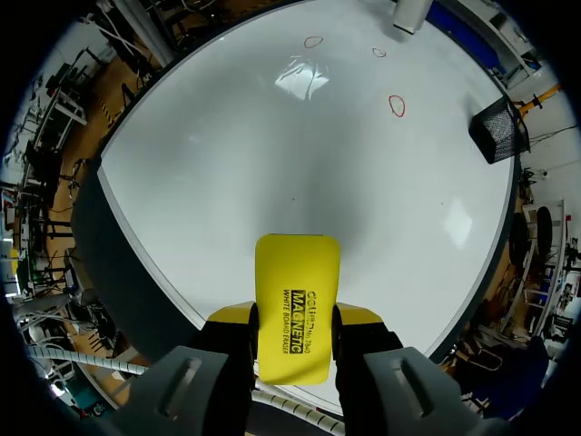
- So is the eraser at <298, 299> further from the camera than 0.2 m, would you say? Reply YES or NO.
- NO
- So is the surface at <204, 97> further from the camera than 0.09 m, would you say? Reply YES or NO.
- YES
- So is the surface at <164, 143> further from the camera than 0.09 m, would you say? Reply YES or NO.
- YES
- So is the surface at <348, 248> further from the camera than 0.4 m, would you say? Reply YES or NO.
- NO
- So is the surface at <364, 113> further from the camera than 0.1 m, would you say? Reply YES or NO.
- YES
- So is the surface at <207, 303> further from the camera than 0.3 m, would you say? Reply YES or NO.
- NO
